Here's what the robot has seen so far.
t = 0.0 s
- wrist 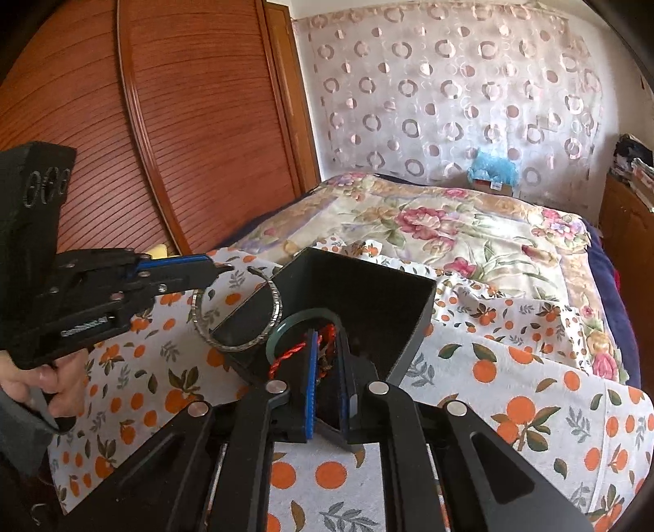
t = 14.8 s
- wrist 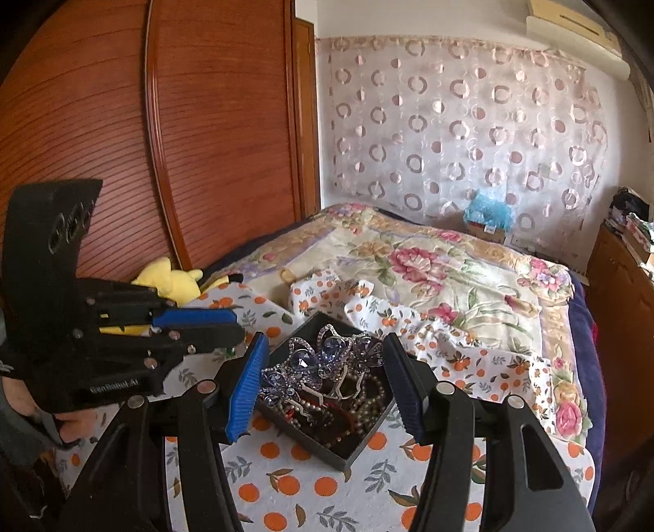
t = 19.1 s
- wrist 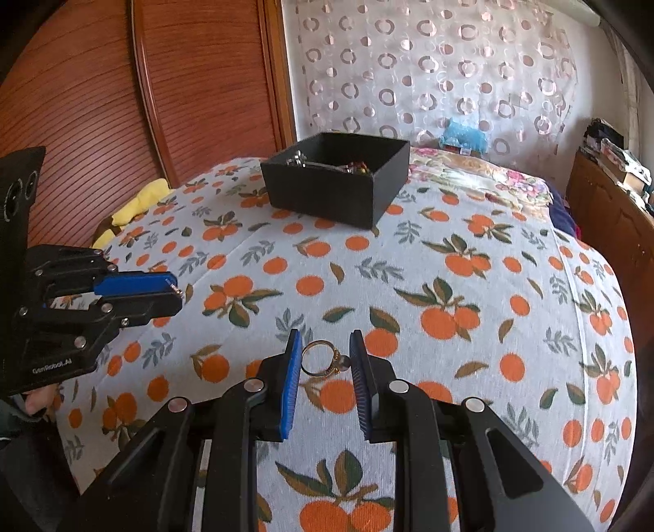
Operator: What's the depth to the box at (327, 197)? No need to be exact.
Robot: about 229 mm
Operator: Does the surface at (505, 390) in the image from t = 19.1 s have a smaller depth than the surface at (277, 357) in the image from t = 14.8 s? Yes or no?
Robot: yes
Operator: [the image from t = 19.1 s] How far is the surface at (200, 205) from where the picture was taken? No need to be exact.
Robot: about 319 mm
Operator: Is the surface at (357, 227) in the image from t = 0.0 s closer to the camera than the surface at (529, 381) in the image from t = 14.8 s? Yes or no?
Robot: no
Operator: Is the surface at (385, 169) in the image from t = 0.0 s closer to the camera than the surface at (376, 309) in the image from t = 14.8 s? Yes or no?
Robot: no
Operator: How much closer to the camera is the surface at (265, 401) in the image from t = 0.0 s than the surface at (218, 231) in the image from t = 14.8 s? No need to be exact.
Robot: 899 mm
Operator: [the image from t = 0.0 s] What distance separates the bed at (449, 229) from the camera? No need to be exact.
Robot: about 848 mm
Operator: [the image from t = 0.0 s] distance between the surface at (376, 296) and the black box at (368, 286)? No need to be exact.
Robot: about 10 mm
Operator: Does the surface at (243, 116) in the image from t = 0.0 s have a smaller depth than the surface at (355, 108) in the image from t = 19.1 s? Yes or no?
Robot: yes
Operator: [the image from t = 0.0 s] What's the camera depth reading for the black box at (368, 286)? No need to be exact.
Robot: about 211 mm
